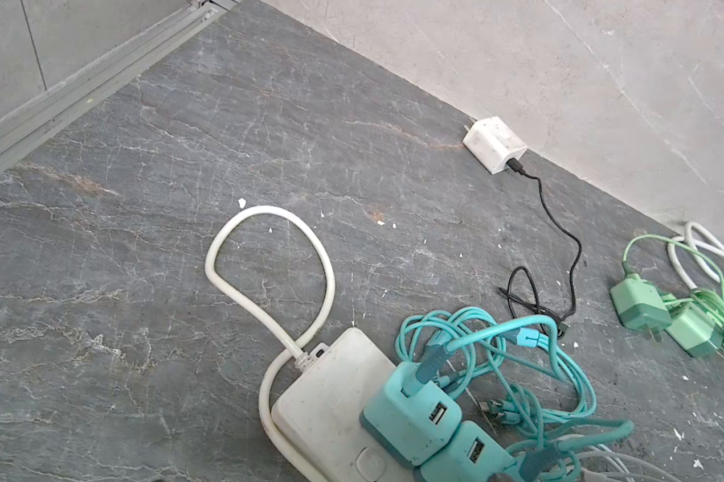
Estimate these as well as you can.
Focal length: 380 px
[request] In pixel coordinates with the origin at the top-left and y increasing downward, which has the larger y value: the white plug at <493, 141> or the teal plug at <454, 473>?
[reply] The teal plug.
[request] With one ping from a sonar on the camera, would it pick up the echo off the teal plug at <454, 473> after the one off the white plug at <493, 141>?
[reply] No.
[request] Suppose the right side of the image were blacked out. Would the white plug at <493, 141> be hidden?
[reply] Yes.
